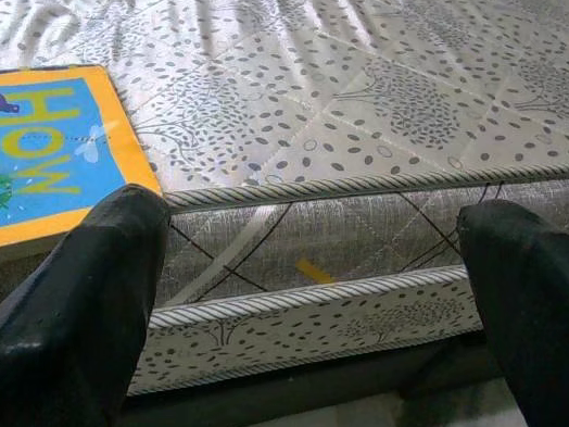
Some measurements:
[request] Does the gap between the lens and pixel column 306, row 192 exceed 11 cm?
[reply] yes
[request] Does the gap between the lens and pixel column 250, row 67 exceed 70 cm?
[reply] no
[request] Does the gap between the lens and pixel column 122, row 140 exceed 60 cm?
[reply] no
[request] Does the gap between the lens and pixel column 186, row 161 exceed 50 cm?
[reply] no
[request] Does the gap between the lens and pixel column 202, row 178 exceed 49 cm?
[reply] no
